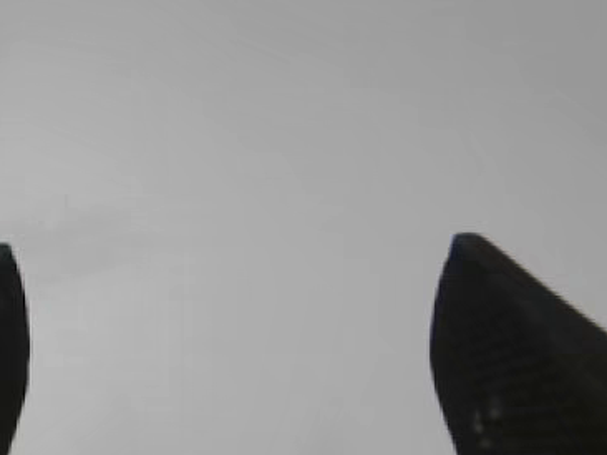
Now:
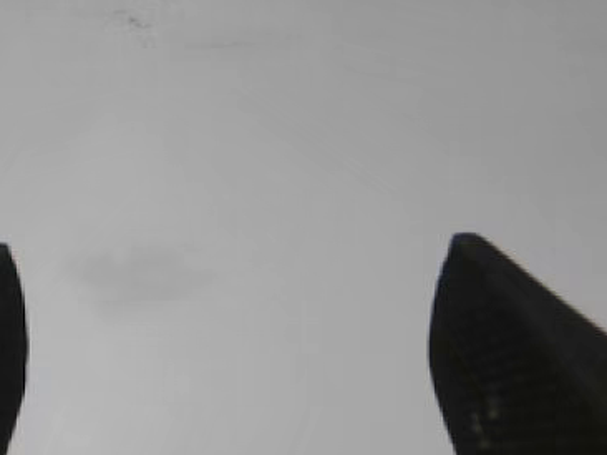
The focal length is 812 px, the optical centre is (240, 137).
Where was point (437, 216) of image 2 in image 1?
[392, 155]
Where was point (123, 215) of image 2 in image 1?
[48, 171]
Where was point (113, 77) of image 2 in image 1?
[27, 0]
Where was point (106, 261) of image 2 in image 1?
[33, 227]
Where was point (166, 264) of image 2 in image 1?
[99, 228]
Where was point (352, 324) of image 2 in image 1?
[302, 286]
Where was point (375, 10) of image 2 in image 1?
out of view
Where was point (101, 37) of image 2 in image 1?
out of view
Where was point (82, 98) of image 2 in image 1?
out of view
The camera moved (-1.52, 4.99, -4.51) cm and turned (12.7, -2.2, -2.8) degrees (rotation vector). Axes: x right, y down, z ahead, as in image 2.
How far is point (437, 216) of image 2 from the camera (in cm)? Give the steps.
Match in image 1: (392, 155)
Lens distortion: small
Corrected for the turn = (392, 155) rotated by (-12.7, 2.2, 2.8) degrees = (424, 348)
Parallax in y = 348 - 216 = 132 px
Pixels from centre = 348 - 137 = 211 px
Depth = (focal length * move down - pixels from centre * move ahead) / parallax = (812 * 4.99 - 211 * (-4.51)) / 132 = (4051.88 - (-951.61)) / 132 = 5003.49 / 132 = 37.9 cm
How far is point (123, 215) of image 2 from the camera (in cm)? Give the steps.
Match in image 1: (48, 171)
Lens distortion: small
Corrected for the turn = (48, 171) rotated by (-12.7, 2.2, 2.8) degrees = (69, 346)
Parallax in y = 346 - 215 = 131 px
Pixels from centre = 346 - 137 = 209 px
Depth = (focal length * move down - pixels from centre * move ahead) / parallax = (812 * 4.99 - 209 * (-4.51)) / 131 = (4051.88 - (-942.59)) / 131 = 4994.47 / 131 = 38.1 cm
